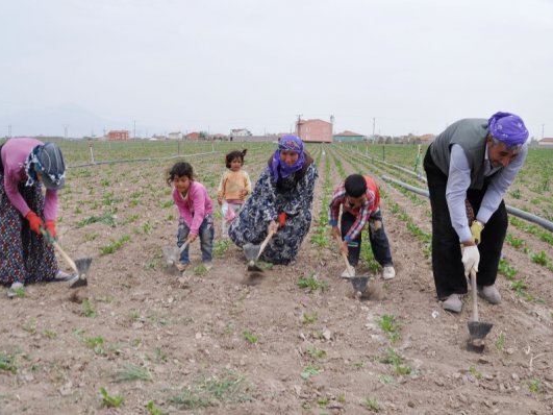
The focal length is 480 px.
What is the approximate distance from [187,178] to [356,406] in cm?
289

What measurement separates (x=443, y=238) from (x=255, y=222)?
2081 millimetres

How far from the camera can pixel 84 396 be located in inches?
110

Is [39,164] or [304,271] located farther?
[304,271]

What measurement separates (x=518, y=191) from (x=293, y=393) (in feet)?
34.3

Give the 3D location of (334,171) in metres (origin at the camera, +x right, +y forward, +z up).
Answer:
(2.29, 18.69, 1.41)

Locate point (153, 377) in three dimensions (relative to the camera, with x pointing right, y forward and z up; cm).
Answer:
(-76, 298, -105)

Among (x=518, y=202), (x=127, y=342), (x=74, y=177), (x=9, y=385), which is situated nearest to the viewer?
(x=9, y=385)

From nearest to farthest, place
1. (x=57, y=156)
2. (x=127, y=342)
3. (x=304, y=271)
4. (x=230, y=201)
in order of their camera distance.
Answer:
(x=127, y=342)
(x=57, y=156)
(x=304, y=271)
(x=230, y=201)

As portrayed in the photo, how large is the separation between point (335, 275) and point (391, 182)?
9.34 m

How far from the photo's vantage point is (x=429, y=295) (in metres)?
4.42

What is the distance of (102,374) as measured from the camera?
3012 mm

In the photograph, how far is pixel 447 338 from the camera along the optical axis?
3.62 meters

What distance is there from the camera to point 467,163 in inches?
141

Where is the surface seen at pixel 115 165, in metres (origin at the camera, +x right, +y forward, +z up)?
(-6.63, 19.94, 1.73)

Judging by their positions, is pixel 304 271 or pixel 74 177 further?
pixel 74 177

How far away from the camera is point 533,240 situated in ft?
22.1

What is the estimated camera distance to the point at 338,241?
15.4 feet

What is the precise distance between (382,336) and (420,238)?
3.25m

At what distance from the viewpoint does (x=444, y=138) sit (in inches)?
155

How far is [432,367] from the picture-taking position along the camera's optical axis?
10.5 feet

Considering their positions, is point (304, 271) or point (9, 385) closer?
point (9, 385)

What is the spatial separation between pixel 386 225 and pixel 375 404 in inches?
207
